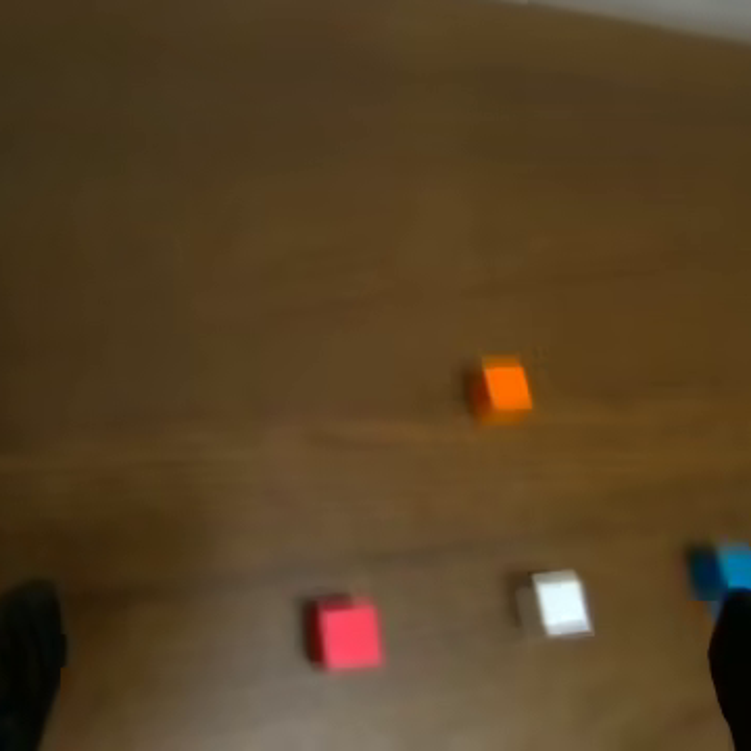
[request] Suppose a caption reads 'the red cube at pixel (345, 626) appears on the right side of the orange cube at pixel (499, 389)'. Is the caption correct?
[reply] No.
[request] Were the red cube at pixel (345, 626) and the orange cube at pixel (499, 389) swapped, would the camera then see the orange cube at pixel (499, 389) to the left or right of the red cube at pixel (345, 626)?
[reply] Left.
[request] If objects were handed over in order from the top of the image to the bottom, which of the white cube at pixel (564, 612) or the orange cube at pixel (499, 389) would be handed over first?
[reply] The orange cube.
